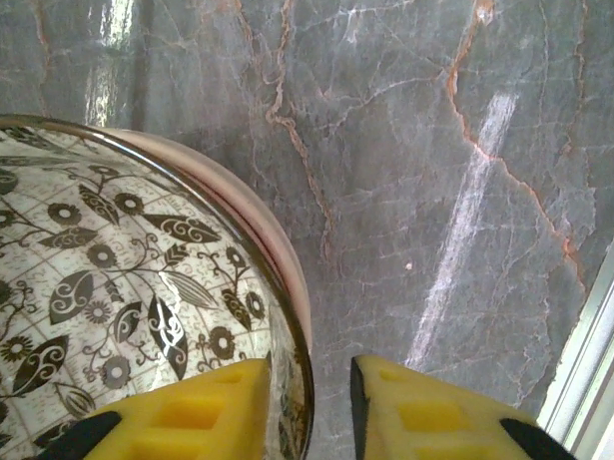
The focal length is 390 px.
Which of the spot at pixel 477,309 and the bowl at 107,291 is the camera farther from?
the spot at pixel 477,309

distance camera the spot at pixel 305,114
14.9 centimetres

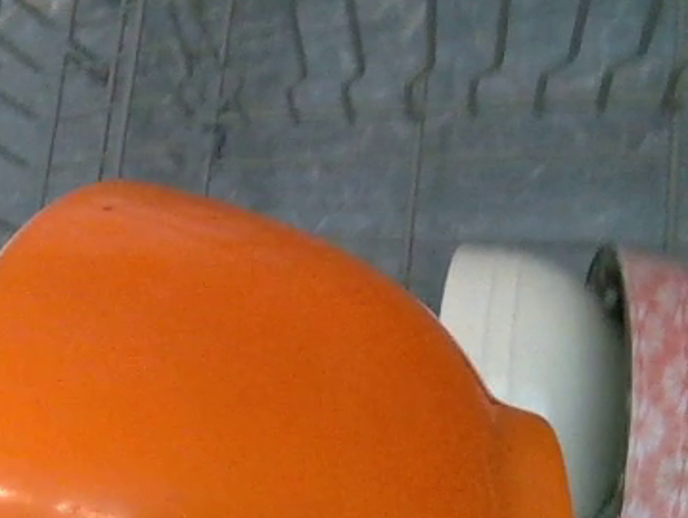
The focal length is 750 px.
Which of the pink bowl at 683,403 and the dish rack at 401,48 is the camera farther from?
the dish rack

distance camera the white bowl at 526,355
23.2 centimetres

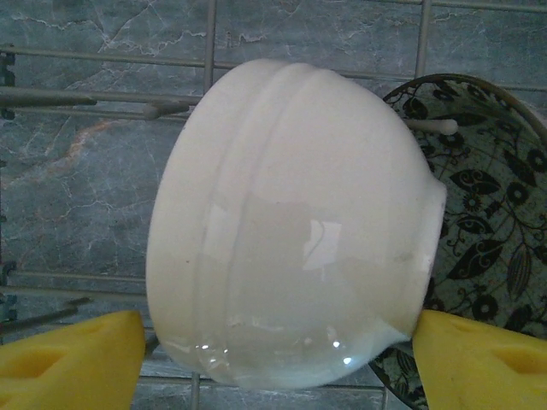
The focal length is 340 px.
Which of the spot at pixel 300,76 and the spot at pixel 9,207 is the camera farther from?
the spot at pixel 9,207

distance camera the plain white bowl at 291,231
7.7 centimetres

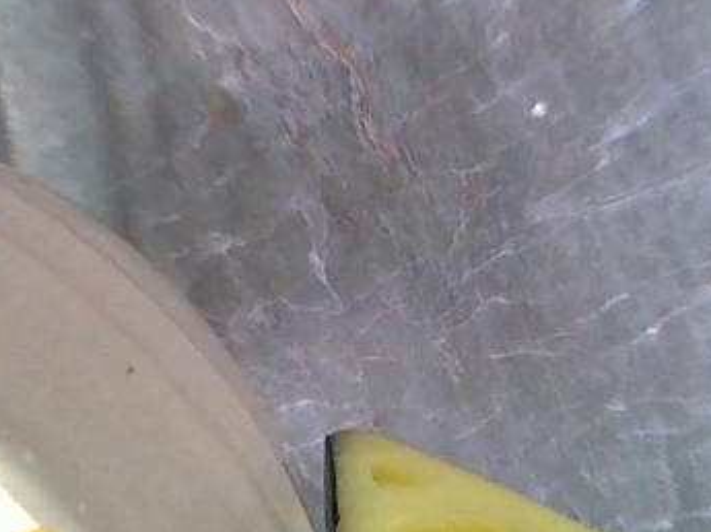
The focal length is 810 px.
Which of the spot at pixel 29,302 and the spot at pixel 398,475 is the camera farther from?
the spot at pixel 398,475

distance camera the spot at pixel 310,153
17.1 centimetres

